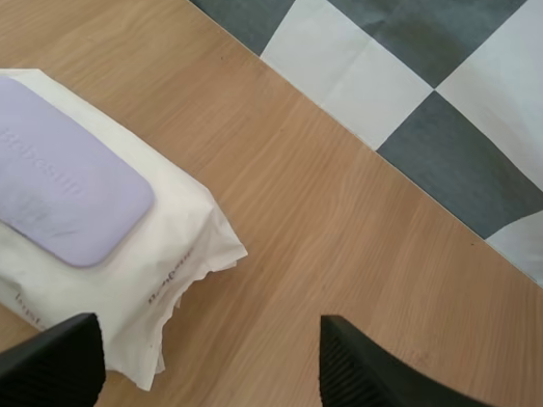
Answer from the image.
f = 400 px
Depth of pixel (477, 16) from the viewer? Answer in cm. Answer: The depth is 33.8 centimeters.
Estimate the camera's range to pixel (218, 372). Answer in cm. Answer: The depth is 26.3 centimeters.
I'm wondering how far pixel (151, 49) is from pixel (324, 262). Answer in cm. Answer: I get 24.6 centimeters.
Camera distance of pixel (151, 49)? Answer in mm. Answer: 367 millimeters.
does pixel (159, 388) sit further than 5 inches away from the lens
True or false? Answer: True
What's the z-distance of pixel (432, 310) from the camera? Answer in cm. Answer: 36.5 centimeters from the camera.
